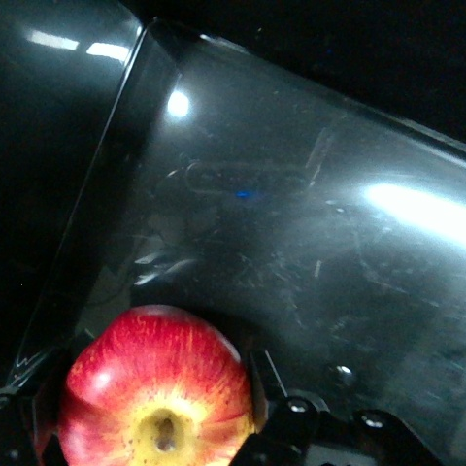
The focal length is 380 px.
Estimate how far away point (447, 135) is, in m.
0.149
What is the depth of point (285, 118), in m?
0.162
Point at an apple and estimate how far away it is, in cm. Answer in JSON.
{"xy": [156, 392], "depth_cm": 11.9}
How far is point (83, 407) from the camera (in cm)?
12.0
